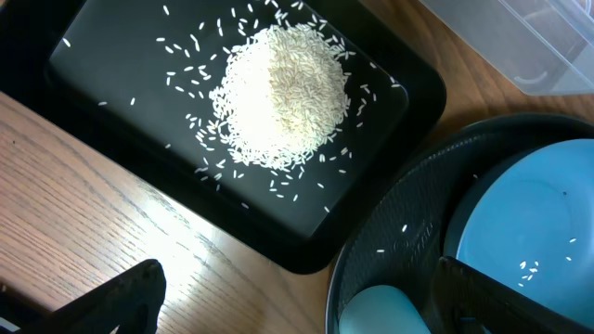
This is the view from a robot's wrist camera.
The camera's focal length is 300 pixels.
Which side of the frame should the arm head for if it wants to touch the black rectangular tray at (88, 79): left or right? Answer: Left
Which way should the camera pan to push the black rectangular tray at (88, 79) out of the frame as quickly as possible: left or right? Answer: Right
